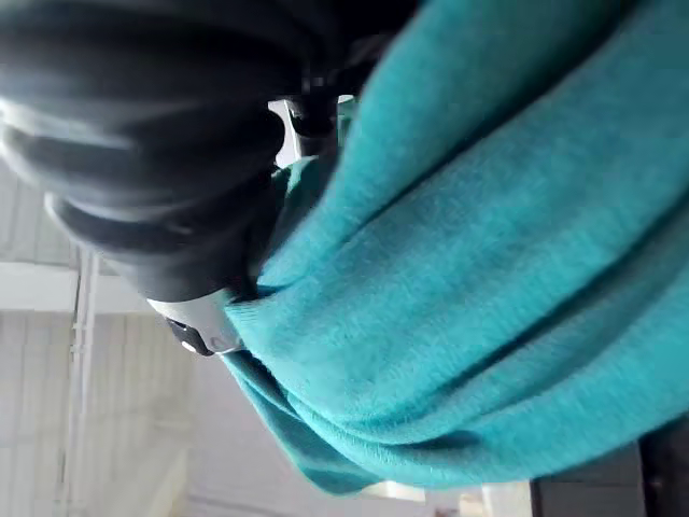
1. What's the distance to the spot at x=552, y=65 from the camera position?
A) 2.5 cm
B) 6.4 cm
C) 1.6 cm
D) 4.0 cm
D
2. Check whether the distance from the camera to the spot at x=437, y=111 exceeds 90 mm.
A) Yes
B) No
B
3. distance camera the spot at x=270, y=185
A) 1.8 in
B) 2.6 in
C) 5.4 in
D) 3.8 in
B
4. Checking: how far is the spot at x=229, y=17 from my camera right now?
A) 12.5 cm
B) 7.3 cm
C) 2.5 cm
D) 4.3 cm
D
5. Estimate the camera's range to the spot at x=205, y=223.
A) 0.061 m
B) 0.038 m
A
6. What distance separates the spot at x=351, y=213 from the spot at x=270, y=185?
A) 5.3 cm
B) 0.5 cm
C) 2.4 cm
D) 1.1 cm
C
